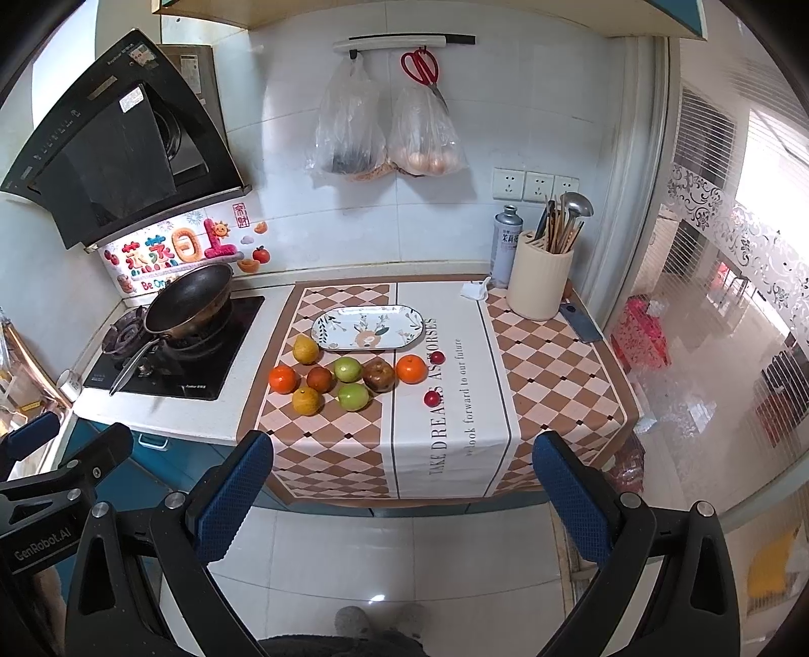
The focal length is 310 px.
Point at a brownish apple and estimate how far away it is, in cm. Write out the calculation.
Location: (377, 375)
Opposite edges: (371, 360), (386, 391)
Apparent size = sqrt((386 - 371)^2 + (391 - 360)^2) = 34 px
True size ≈ 7.1 cm
Distance from the camera = focal length * true size / apparent size = 310 * 7.1 / 34 = 64.7 cm
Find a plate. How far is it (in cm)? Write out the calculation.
Location: (355, 327)
Opposite edges: (311, 329), (423, 326)
Apparent size = sqrt((423 - 311)^2 + (329 - 326)^2) = 112 px
True size ≈ 28.0 cm
Distance from the camera = focal length * true size / apparent size = 310 * 28.0 / 112 = 77.5 cm
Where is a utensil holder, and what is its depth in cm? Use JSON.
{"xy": [537, 281], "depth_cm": 70.5}
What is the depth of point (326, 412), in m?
0.61
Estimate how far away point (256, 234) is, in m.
0.85
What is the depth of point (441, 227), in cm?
85.4
